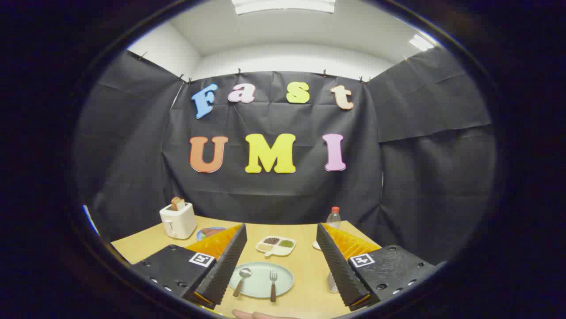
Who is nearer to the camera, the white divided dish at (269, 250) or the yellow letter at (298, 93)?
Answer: The white divided dish is the nearer one.
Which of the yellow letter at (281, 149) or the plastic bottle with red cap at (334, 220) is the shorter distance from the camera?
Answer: It's the plastic bottle with red cap.
